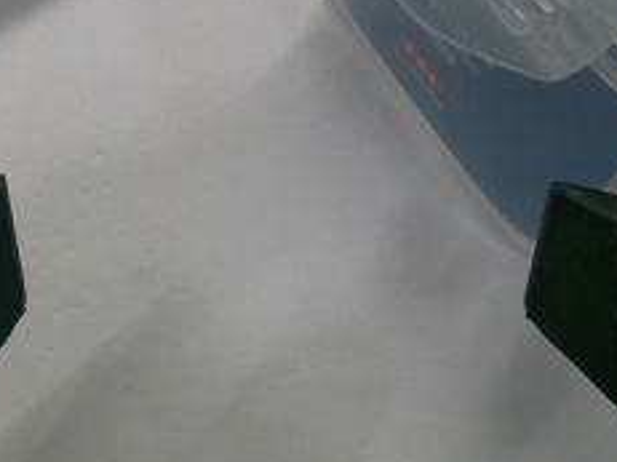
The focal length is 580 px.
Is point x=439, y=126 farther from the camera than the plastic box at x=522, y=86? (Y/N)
Y

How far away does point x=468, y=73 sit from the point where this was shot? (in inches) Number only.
5.4

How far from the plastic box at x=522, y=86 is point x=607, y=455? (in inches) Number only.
2.9

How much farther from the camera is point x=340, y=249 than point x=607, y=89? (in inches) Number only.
1.2

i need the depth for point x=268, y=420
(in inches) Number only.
4.6

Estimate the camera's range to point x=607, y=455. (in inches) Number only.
4.8

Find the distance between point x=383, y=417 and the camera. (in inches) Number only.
4.7

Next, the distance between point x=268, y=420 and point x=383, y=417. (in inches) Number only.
0.9

